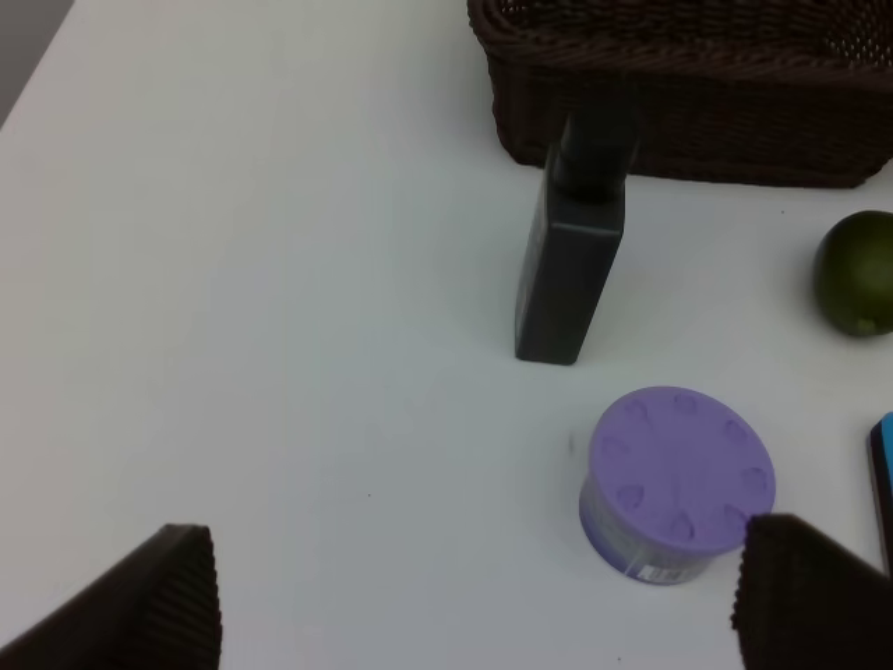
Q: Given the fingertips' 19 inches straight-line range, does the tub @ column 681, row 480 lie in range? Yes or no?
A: Yes
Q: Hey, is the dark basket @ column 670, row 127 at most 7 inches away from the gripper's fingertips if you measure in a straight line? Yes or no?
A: No
